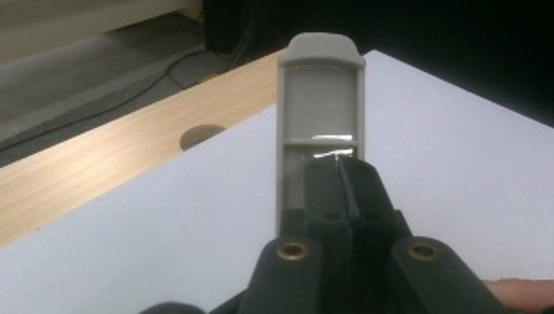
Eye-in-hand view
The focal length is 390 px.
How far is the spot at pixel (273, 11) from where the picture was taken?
134 cm
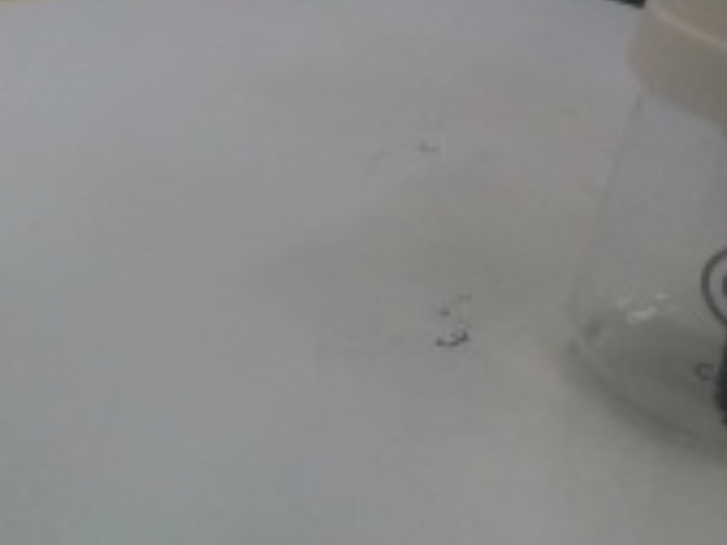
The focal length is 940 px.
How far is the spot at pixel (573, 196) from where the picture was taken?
38 cm
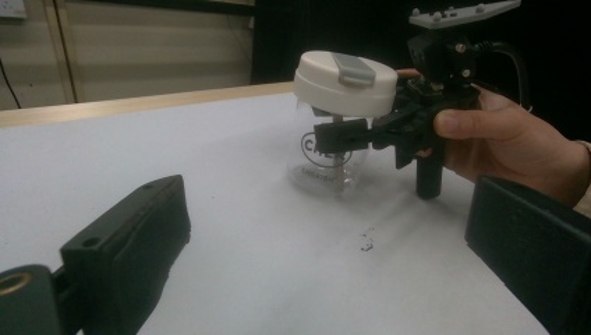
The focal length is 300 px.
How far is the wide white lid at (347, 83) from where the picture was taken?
21 cm
